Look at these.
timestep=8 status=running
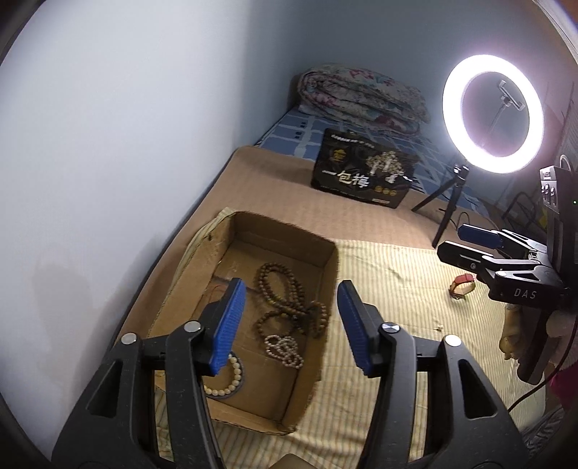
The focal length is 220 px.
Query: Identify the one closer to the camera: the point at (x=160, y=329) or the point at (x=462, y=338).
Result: the point at (x=160, y=329)
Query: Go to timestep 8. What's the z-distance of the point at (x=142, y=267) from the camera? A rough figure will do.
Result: 0.29 metres
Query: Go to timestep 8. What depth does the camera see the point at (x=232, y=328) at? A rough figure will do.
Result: 0.09 metres
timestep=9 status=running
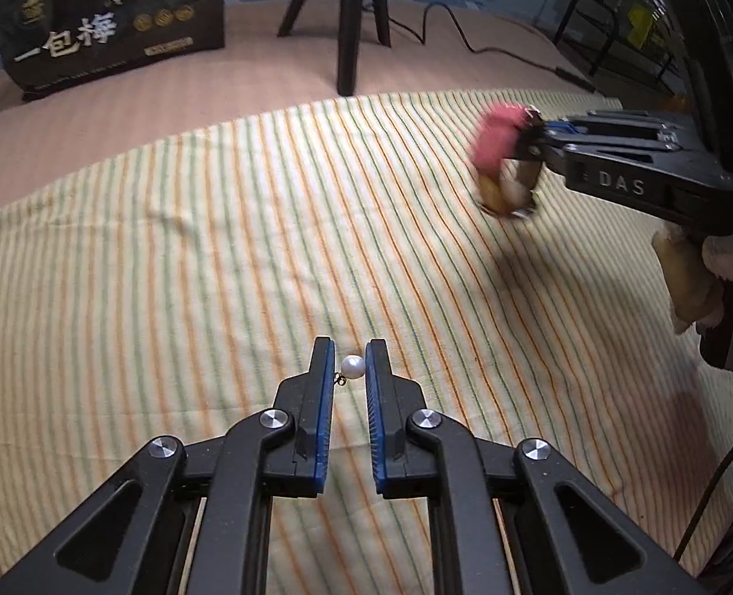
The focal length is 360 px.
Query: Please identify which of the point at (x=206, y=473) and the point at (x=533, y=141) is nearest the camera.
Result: the point at (x=206, y=473)
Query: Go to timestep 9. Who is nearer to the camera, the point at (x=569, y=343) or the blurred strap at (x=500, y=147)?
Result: the blurred strap at (x=500, y=147)
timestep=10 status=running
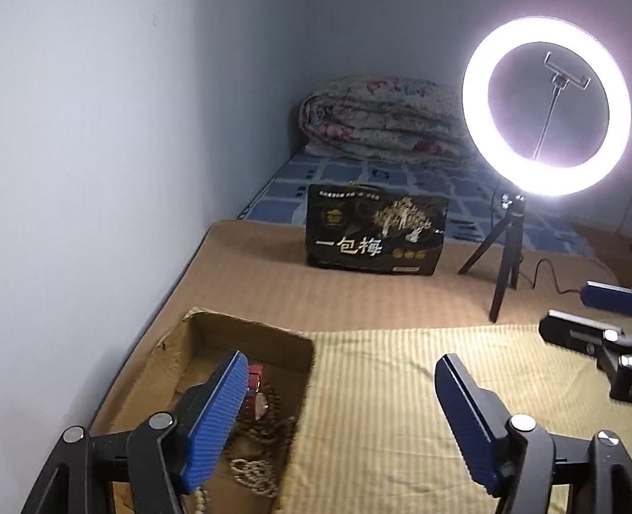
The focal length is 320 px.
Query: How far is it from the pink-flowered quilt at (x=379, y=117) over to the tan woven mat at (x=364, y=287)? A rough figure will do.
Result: 0.81 metres
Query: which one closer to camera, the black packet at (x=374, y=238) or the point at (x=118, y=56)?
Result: the point at (x=118, y=56)
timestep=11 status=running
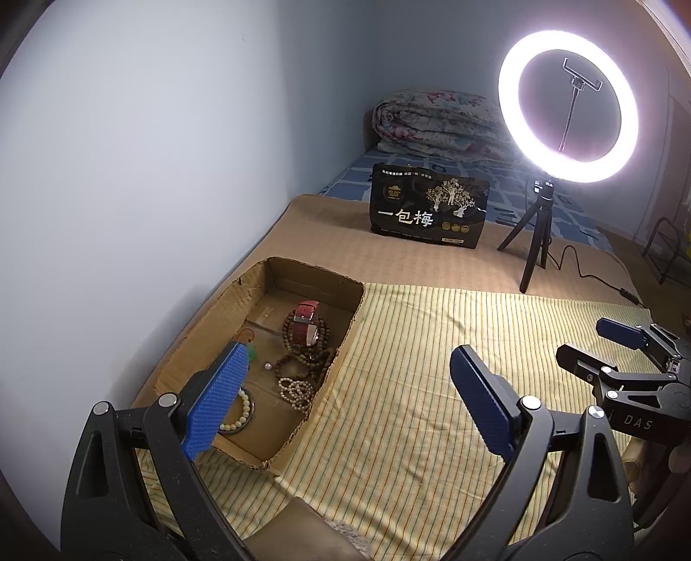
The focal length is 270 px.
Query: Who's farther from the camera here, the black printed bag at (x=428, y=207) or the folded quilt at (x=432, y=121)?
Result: the folded quilt
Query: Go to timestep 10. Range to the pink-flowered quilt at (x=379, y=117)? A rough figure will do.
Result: 1.09 metres
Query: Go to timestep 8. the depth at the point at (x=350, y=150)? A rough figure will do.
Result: 0.46 metres
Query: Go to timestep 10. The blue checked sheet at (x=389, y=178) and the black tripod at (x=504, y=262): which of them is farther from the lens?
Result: the blue checked sheet
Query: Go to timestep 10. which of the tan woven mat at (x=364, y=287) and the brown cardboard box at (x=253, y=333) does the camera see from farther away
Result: the tan woven mat
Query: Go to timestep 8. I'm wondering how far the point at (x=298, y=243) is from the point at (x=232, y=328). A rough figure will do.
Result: 0.24 metres
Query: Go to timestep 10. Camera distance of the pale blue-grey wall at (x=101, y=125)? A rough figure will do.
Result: 0.31 metres
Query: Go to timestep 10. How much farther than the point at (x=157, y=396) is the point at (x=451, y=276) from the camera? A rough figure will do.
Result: 0.25 metres
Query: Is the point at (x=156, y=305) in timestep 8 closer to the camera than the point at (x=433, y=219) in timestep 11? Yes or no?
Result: yes
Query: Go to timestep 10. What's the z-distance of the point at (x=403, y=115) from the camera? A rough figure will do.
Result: 1.07 metres
